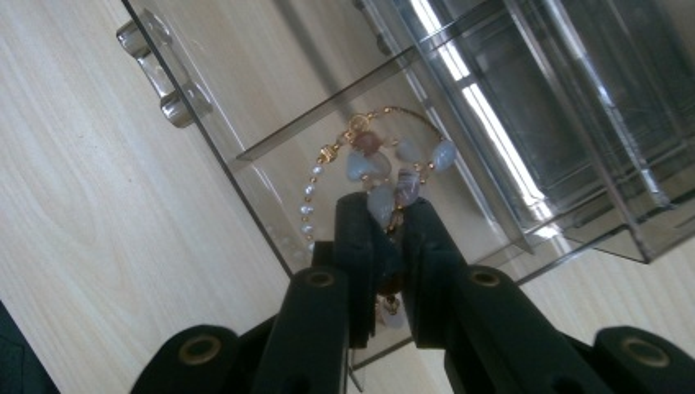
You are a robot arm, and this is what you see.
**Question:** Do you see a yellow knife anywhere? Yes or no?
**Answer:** no

**Question:** At which pixel can you see a divider, and how far away, in mm? Write "N/A" for anything that's not in the picture.
**Answer:** (328,115), 191 mm

